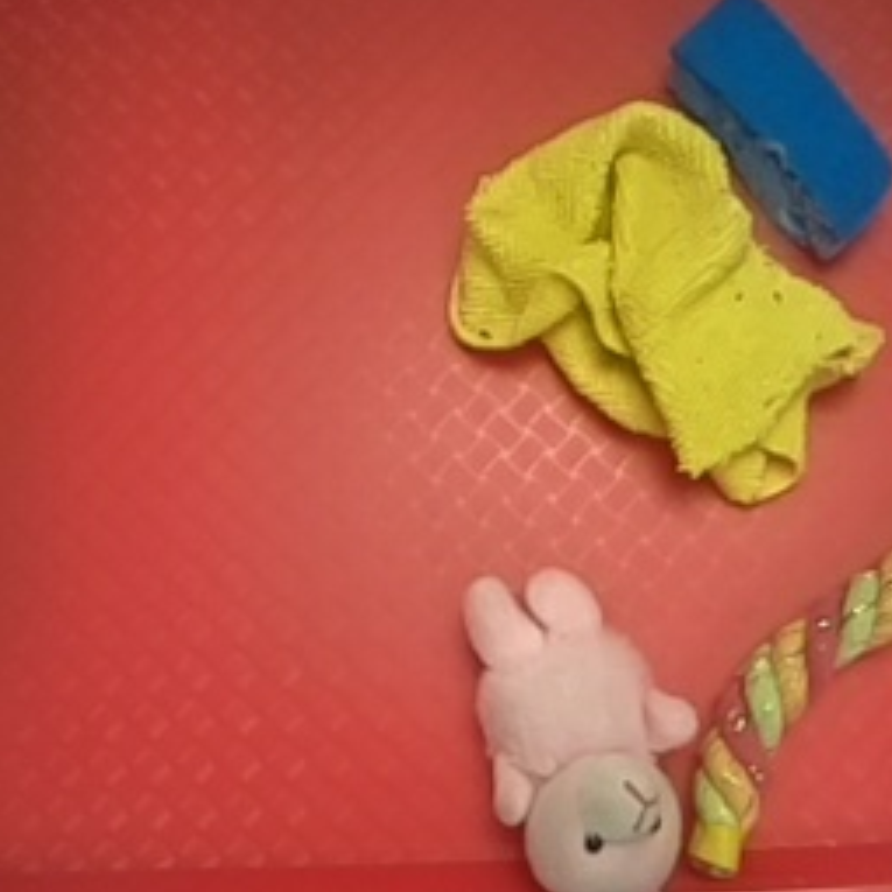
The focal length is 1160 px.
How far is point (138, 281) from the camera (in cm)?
29.9
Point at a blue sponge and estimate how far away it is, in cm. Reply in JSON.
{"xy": [785, 113], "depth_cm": 28.3}
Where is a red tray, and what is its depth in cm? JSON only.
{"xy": [194, 452], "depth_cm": 29.5}
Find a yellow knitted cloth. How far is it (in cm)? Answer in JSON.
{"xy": [648, 295], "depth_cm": 26.0}
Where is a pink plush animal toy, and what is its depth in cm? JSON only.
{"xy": [585, 767], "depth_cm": 25.3}
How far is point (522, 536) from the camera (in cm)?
29.3
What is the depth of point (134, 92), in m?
0.30
